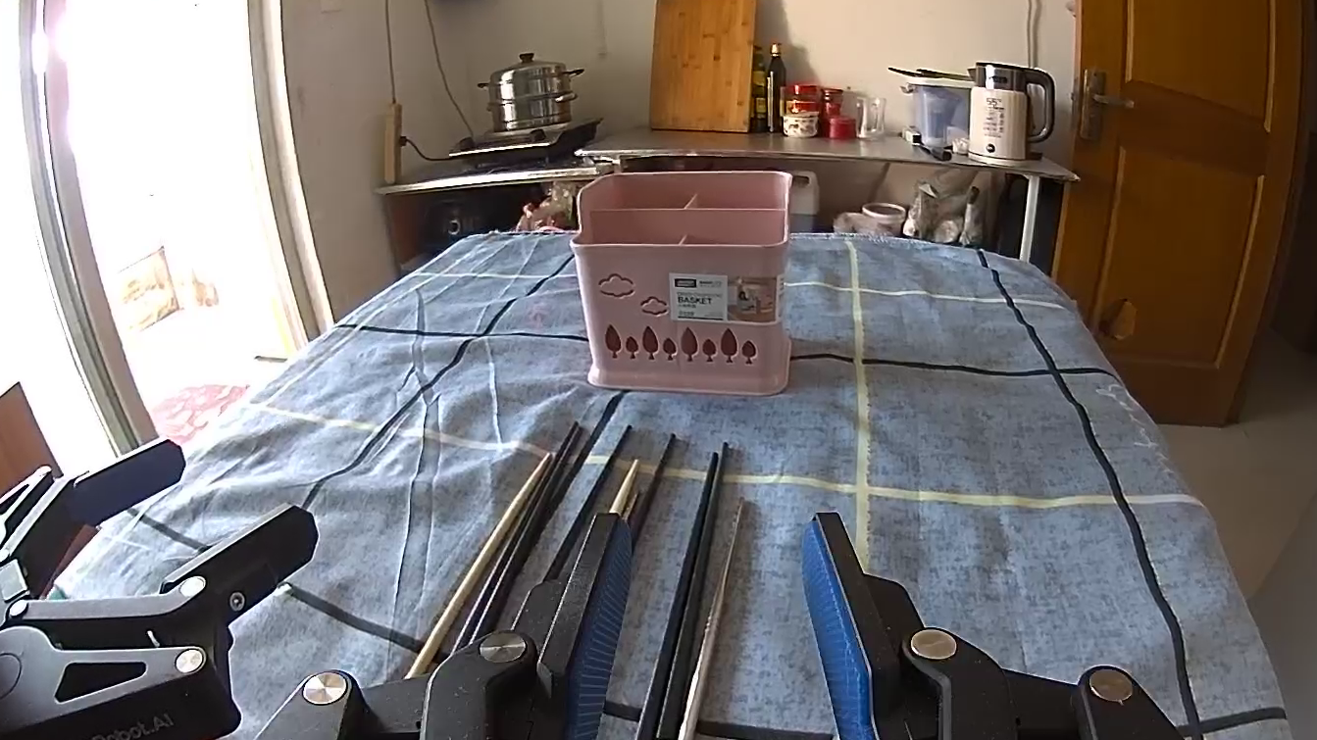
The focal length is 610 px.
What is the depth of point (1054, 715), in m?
0.064
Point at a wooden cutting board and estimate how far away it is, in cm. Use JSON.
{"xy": [702, 52], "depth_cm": 157.8}
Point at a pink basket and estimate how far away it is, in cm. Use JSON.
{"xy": [680, 260], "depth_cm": 38.8}
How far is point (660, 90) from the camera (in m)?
1.658
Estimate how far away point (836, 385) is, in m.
0.429
